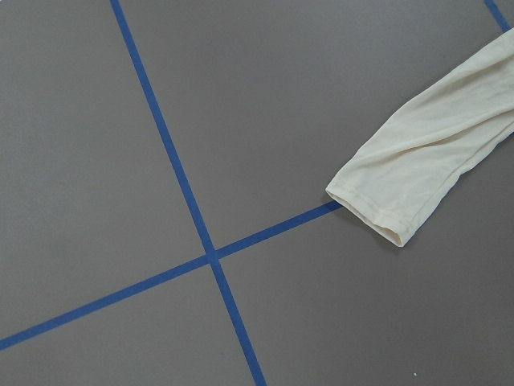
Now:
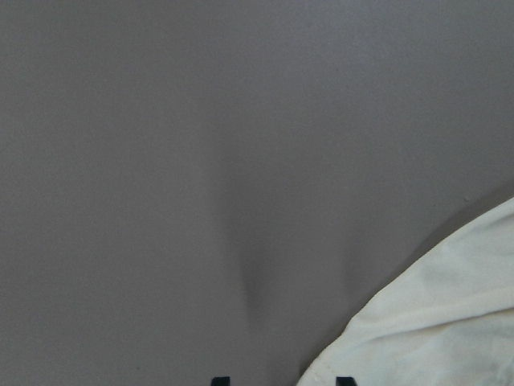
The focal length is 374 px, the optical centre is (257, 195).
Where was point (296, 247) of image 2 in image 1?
[312, 133]
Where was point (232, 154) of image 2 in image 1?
[275, 98]
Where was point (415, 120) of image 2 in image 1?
[363, 64]
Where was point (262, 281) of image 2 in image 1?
[298, 150]
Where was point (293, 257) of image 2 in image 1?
[312, 138]
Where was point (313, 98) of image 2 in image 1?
[309, 66]
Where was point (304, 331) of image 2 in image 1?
[323, 170]
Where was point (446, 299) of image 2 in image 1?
[394, 144]
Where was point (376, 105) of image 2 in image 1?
[341, 62]
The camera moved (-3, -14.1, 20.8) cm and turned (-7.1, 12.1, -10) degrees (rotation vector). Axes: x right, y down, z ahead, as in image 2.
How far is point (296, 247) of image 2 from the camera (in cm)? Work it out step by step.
Same point in image 1: (312, 133)
Lens distortion: small
Corrected for the turn = (312, 133) rotated by (7.1, -12.1, 10) degrees = (247, 89)
Shift in y = 89 - 247 = -158 px
Pixels from centre = 89 - 195 = -106 px
Depth = (focal length × move down - pixels from centre × move ahead) / shift = (374 × (-14.1) - (-106) × 20.8) / (-158) = (-5273.4 - (-2204.8)) / (-158) = -3068.6 / (-158) = 19.4 cm
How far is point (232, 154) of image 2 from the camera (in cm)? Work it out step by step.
Same point in image 1: (275, 98)
Lens distortion: small
Corrected for the turn = (275, 98) rotated by (7.1, -12.1, 10) degrees = (217, 44)
Shift in y = 44 - 154 = -110 px
Pixels from centre = 44 - 195 = -151 px
Depth = (focal length × move down - pixels from centre × move ahead) / shift = (374 × (-14.1) - (-151) × 20.8) / (-110) = (-5273.4 - (-3140.8)) / (-110) = -2132.6 / (-110) = 19.4 cm
